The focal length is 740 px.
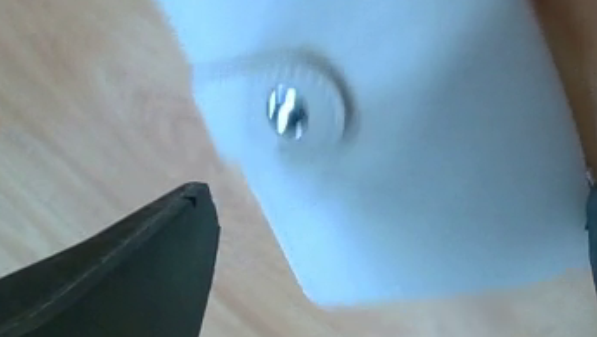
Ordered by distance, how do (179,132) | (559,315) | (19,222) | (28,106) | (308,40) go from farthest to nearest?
1. (19,222)
2. (28,106)
3. (179,132)
4. (559,315)
5. (308,40)

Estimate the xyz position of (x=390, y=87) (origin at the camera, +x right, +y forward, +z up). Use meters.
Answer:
(0.018, 0.145, 0.016)

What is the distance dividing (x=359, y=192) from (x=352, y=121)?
0.02 metres

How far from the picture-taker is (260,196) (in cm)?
17.4

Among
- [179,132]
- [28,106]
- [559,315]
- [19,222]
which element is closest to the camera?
[559,315]

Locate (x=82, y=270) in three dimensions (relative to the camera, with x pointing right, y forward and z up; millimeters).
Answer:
(-28, 103, -13)

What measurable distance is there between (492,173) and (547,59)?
0.084 ft

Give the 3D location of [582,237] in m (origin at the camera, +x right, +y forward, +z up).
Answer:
(0.060, 0.151, -0.015)

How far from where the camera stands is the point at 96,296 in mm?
96

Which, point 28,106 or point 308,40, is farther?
point 28,106

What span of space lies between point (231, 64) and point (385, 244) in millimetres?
51

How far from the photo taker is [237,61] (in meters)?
0.16

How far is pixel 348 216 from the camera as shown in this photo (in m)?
0.16

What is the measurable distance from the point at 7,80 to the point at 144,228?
0.14 meters

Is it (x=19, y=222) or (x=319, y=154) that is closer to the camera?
(x=319, y=154)

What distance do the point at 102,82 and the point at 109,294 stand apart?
12.7 cm

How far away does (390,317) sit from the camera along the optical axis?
0.661ft

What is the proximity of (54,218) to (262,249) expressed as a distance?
83mm

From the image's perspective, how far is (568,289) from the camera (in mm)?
168

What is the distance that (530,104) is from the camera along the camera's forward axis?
0.14 metres

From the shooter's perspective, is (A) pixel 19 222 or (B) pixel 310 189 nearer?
(B) pixel 310 189

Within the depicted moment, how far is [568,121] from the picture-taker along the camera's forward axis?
0.472 ft

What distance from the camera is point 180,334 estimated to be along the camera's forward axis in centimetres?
12.8
